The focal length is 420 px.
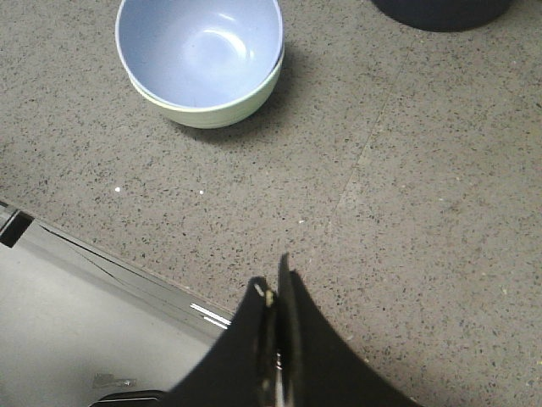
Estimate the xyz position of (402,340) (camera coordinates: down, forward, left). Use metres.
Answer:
(0.099, 0.285, -0.091)

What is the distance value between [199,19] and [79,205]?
0.196m

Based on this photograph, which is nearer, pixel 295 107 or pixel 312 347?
pixel 312 347

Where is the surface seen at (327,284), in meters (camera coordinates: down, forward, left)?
(0.067, 0.307, -0.043)

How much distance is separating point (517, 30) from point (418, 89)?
12.5 centimetres

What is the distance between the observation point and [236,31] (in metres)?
0.381

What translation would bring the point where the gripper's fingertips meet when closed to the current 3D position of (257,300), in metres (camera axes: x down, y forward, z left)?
(-0.007, -0.020, 0.006)

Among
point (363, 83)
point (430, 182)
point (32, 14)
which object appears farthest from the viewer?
point (32, 14)

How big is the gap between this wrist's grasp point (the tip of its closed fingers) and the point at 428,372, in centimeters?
20.6

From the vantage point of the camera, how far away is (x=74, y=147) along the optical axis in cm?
38.3

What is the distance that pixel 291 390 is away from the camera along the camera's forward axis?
0.238 feet

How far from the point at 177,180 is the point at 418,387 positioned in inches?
9.38

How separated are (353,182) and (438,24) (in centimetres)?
19.1

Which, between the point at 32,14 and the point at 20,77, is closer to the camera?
the point at 20,77

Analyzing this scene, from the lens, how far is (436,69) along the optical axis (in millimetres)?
393

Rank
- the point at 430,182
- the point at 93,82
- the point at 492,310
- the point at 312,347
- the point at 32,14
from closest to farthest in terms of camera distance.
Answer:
the point at 312,347 → the point at 492,310 → the point at 430,182 → the point at 93,82 → the point at 32,14

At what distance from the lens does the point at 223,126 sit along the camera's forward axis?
382mm

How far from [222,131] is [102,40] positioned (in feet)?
0.608

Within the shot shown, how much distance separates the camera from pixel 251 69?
37.3 centimetres

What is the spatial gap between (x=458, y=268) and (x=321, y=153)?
140 millimetres

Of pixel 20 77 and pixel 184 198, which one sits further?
pixel 20 77

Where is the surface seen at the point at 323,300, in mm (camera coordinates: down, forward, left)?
(77, 302, -40)

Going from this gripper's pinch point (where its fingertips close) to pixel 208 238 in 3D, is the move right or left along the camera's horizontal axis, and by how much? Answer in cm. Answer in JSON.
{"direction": "left", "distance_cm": 5.0}

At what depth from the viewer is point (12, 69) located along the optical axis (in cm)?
43.8

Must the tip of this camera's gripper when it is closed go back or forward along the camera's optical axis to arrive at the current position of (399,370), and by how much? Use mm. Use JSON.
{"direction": "forward", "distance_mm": 160}

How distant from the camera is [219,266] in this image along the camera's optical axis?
0.320 m

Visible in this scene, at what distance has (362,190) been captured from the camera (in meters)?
0.340
